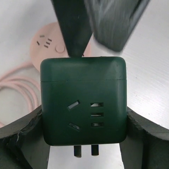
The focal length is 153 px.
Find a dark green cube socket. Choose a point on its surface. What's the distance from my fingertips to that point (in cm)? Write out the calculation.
Where the fingertips would meet: pixel (86, 105), depth ~ 14.9 cm
Dark green cube socket: pixel (83, 102), depth ~ 9.8 cm
Forward = object depth - fingertip depth = 9.8 - 14.9 = -5.1 cm
Right of the fingertips ~ -0.1 cm
Down from the fingertips ~ -0.8 cm
Straight-line distance = sqrt(forward**2 + right**2 + down**2) = sqrt((-5.1)**2 + (-0.1)**2 + (-0.8)**2) = 5.2 cm
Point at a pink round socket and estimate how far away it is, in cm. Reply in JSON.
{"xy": [49, 40], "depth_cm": 27.9}
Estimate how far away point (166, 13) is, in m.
0.30
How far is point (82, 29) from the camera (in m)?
0.15
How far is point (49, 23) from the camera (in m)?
0.29
